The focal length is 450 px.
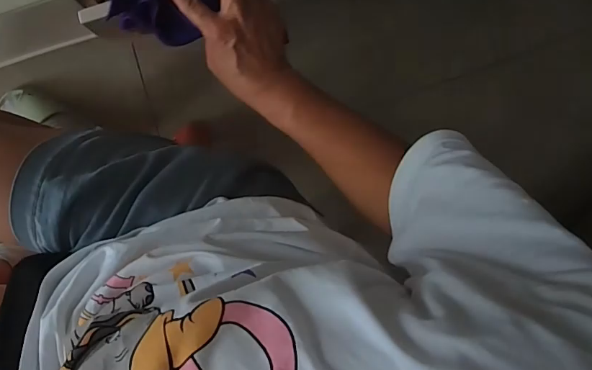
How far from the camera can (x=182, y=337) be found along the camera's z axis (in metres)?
0.21

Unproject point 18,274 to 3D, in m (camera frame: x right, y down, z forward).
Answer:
(-0.255, 0.097, 0.357)

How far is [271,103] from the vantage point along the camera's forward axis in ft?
1.35

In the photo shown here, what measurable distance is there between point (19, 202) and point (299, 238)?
250mm

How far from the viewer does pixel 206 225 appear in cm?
36.9

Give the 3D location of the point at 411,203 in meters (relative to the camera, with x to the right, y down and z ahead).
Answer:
(0.090, 0.016, 0.338)

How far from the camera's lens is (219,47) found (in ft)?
1.30

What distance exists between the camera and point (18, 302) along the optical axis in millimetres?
337

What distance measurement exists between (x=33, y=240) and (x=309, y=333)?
29.8 centimetres

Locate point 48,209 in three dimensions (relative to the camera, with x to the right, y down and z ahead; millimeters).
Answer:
(-213, 29, 345)

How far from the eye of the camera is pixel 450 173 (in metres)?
0.31

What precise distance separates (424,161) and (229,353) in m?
0.21

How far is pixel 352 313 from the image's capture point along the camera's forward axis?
0.20 m

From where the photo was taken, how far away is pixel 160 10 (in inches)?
15.74

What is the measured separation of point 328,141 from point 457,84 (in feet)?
2.33

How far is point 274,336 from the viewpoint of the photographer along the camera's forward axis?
20.6 cm
